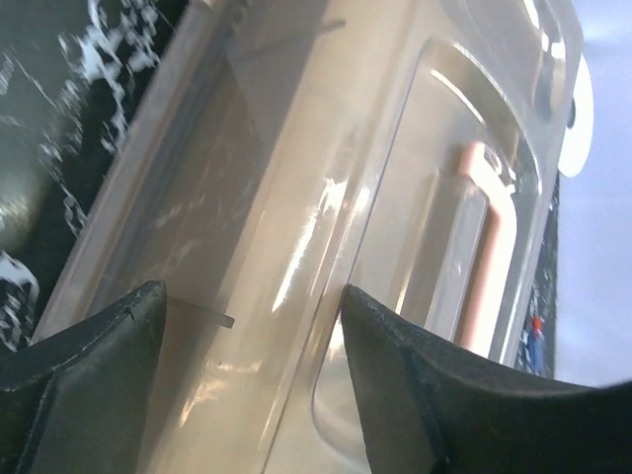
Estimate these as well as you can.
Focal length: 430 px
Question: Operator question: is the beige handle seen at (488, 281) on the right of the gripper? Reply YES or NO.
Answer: YES

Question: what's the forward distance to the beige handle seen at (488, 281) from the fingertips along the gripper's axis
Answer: 4.0 cm

